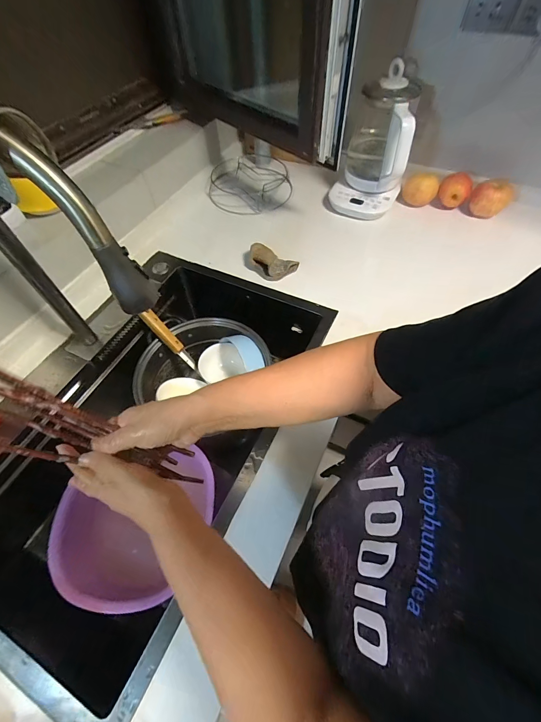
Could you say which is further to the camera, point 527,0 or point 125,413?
point 527,0

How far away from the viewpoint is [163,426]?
31.2 cm

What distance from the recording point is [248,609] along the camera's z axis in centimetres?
25.8

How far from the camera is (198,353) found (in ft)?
2.49

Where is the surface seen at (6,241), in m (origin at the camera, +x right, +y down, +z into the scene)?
(-0.346, -0.157, 0.409)

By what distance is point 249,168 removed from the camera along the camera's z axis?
920mm

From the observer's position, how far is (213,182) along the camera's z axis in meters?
0.84

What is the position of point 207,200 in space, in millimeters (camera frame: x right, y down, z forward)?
(-170, -430, 836)

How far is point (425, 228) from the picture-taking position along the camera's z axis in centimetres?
84.0

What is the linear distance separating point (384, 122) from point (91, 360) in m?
0.84

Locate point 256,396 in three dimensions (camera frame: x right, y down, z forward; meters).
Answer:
(-0.014, 0.037, 0.319)

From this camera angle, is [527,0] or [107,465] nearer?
[107,465]

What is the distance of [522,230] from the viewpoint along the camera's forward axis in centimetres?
80.1

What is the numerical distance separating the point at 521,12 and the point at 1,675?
147.7 cm

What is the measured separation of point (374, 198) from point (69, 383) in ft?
2.69

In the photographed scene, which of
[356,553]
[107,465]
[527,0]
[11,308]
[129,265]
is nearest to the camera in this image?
[356,553]

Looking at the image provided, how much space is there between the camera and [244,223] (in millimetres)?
795

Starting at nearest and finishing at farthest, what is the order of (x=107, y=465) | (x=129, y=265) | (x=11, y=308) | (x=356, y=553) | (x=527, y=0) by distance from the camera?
(x=356, y=553) → (x=107, y=465) → (x=129, y=265) → (x=11, y=308) → (x=527, y=0)

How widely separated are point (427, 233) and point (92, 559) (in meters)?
1.02

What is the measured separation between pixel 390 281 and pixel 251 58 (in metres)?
0.67

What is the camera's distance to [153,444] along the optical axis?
1.041ft

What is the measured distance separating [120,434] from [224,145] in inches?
41.33

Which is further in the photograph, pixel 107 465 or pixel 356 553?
pixel 107 465
